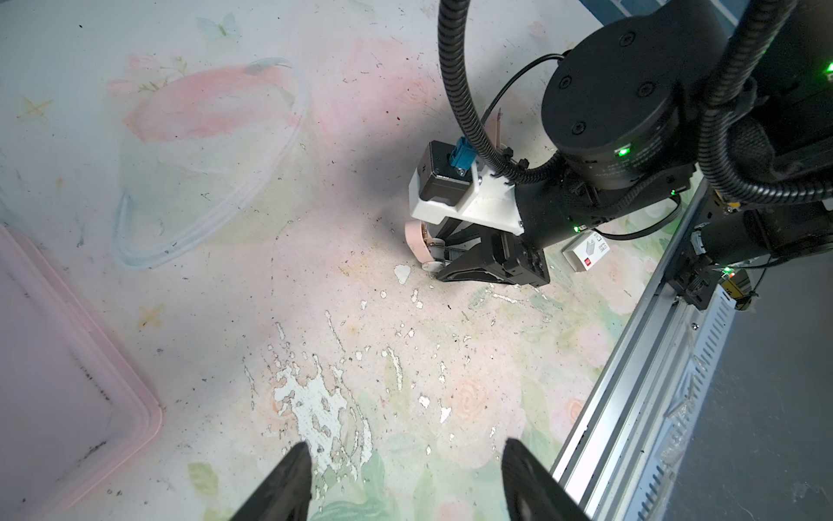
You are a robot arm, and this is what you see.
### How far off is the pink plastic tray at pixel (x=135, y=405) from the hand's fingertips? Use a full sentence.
From the end effector fingertips to the pink plastic tray at pixel (x=135, y=405) it is 238 mm.

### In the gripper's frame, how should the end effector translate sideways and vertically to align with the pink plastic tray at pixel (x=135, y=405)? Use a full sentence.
Aligning the claw with the pink plastic tray at pixel (x=135, y=405) in the tool frame takes 200 mm left and 85 mm down.

